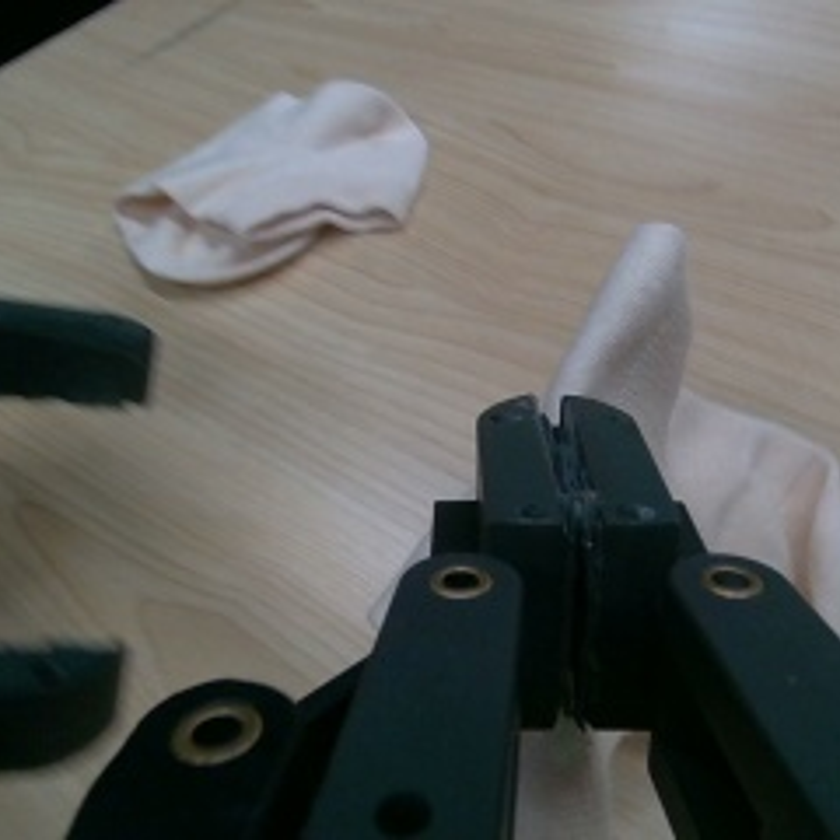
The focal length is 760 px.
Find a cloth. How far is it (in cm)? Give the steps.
Location: (306, 169)
Edge pixels: (124, 233), (419, 132)
Size in the image = √((419 - 124)² + (233 - 132)²) = 312 px
Actual size ≈ 12.2 cm
Depth = focal length · actual size / size in the image = 760 · 12.2 / 312 = 29.7 cm
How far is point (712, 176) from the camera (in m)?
0.277
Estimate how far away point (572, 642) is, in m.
0.081
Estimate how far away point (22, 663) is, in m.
0.110
